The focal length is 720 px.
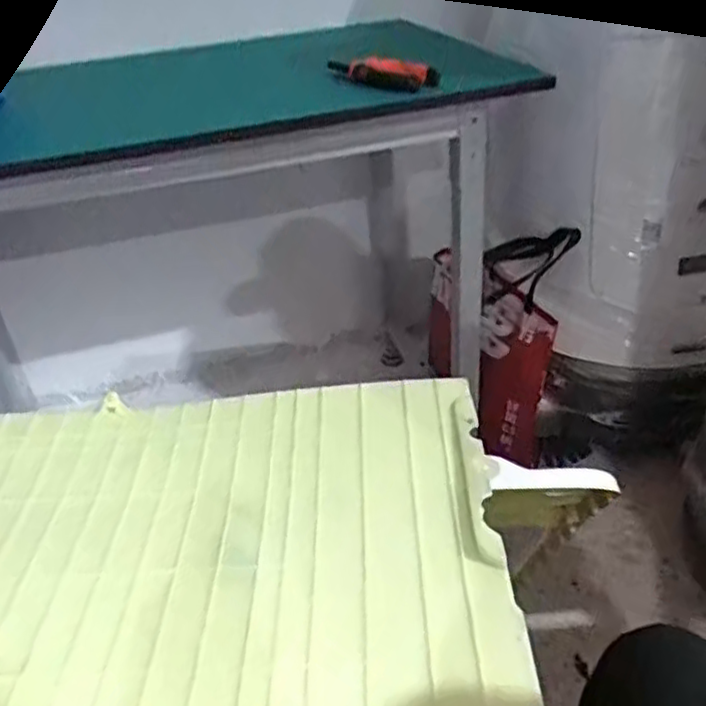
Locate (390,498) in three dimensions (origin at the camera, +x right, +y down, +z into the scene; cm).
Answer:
(2.5, 9.8, 48.2)

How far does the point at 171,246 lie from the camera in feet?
5.553

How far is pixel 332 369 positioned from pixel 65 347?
0.657 meters

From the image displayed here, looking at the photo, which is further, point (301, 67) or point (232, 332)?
point (232, 332)

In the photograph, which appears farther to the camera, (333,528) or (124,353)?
(124,353)

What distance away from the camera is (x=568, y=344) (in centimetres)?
138.2

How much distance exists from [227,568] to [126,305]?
1.415 m

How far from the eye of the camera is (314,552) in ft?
1.505

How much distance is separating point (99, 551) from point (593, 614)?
2.901 ft

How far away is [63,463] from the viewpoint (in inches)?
21.34

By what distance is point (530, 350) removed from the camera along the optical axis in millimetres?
1225

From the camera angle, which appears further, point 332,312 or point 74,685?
point 332,312

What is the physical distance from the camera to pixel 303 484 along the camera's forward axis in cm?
50.5

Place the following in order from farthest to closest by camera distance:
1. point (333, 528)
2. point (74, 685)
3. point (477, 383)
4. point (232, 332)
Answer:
1. point (232, 332)
2. point (477, 383)
3. point (333, 528)
4. point (74, 685)

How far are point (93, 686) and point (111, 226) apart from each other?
1406 mm

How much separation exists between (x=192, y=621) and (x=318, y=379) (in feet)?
4.394

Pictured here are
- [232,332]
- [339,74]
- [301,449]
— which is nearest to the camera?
[301,449]

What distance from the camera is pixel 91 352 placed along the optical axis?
177.0cm

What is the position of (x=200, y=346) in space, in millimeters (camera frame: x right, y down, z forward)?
(-387, -16, 1820)

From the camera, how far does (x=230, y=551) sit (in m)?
0.464

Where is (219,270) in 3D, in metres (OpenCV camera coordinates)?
(-0.323, -0.200, 1.739)

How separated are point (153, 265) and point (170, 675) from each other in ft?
4.690

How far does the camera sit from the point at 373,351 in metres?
1.767
